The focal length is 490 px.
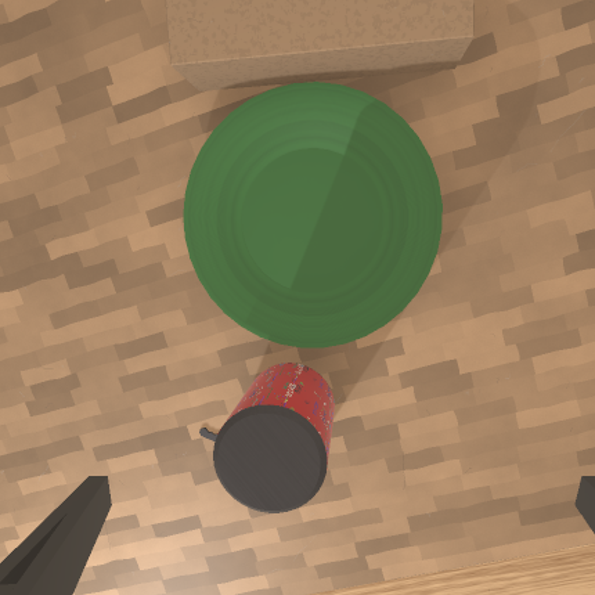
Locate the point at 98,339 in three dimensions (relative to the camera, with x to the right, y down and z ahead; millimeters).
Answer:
(-173, 37, 427)

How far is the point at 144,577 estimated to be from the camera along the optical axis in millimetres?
453

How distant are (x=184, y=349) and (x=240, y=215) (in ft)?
0.404

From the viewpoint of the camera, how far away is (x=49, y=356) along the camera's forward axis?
434 mm

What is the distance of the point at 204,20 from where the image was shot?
32.3cm

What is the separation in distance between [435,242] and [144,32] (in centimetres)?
27.3

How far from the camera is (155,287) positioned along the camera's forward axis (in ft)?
1.359

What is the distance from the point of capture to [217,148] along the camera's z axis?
37.4 cm

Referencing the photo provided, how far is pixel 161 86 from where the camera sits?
39.3 centimetres

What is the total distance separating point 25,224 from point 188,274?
0.481ft

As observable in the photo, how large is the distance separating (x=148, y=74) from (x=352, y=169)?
0.175m

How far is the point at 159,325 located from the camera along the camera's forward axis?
418 millimetres

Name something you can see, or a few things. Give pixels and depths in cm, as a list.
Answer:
- can (277, 440): 30.2 cm
- plate (313, 215): 38.7 cm

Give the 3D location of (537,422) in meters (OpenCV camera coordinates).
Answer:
(0.193, 0.101, 0.391)

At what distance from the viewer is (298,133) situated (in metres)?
0.376
